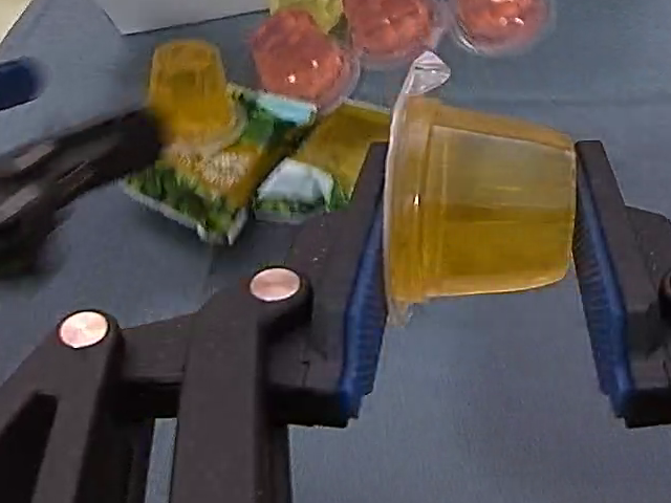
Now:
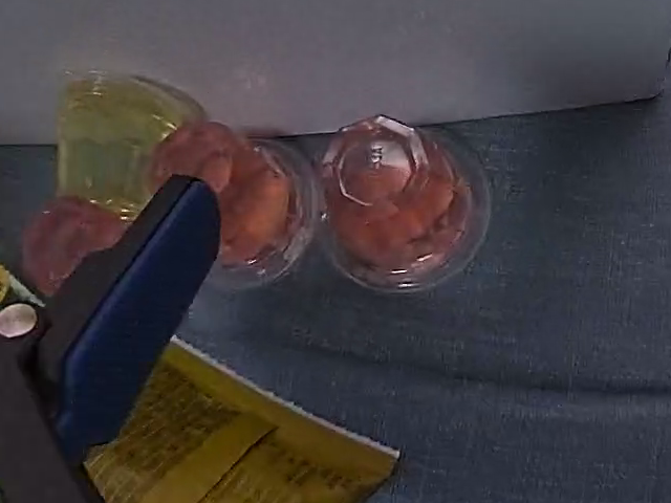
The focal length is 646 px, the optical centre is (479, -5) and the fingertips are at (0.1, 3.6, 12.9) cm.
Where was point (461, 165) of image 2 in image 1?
out of view
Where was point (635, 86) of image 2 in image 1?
out of view
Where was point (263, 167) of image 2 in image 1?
out of view
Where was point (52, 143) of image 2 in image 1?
[245, 9]
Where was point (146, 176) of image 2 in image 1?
out of view
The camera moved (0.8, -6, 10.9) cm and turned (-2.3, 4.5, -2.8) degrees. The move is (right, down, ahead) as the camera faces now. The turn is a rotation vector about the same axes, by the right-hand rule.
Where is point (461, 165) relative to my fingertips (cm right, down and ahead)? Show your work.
In image 1: out of view, so can't triangulate
Depth by eye ≈ 17.1 cm
Right of the camera = (x - centre x) × depth / focal length = (461 - 479) × 17.1 / 646 = -0.5 cm
Down from the camera = (y - centre y) × depth / focal length = (165 - (-5)) × 17.1 / 646 = 4.5 cm
From the fingertips = (right, down, depth) - fingertips = (-0.5, 4.5, 17.1) - (0.1, 3.6, 12.9) = (-0.6, 0.9, 4.2) cm
Between the fingers? no
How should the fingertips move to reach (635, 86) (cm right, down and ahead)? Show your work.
In image 1: out of view, so can't triangulate
Depth by eye ≈ 17.3 cm
Right of the camera = (x - centre x) × depth / focal length = (635 - 479) × 17.3 / 646 = 4.2 cm
Down from the camera = (y - centre y) × depth / focal length = (86 - (-5)) × 17.3 / 646 = 2.4 cm
From the fingertips = (right, down, depth) - fingertips = (4.2, 2.4, 17.3) - (0.1, 3.6, 12.9) = (4.1, -1.2, 4.4) cm
Between the fingers? no
